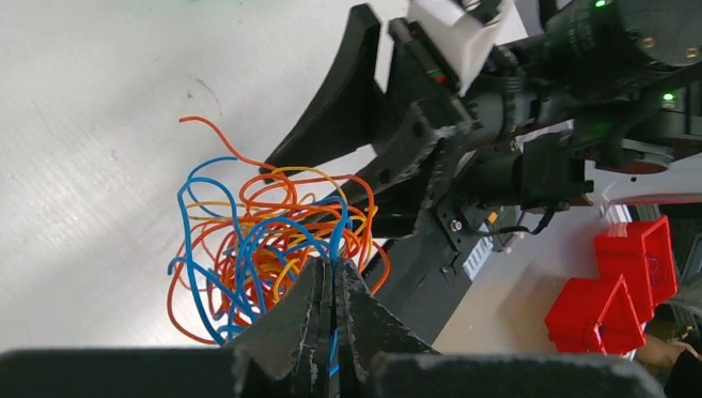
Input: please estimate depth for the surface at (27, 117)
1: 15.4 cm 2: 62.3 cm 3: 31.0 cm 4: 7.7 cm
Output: 3
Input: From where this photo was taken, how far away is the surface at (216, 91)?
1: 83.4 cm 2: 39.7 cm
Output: 2
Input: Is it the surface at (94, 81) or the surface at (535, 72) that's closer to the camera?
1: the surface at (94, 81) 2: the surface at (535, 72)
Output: 2
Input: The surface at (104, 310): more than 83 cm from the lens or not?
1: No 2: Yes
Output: 1
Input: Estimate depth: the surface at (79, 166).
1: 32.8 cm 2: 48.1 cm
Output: 1
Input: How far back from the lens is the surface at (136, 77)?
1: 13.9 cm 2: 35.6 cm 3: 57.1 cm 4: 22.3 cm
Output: 2
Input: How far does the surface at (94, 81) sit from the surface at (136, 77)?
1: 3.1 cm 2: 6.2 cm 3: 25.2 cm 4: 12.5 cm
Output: 1
